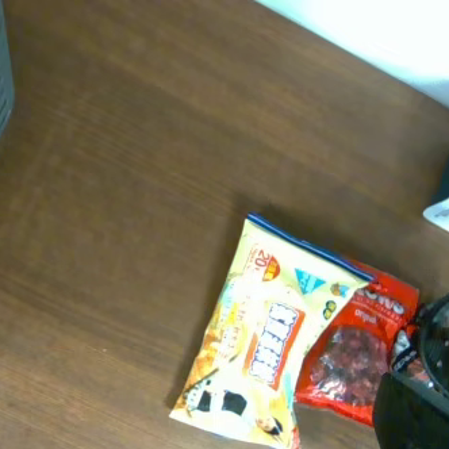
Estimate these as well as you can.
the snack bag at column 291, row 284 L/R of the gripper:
Right.
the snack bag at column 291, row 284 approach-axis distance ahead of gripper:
301 mm.
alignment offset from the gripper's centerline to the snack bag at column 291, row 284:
Right by 126 mm; down by 154 mm.
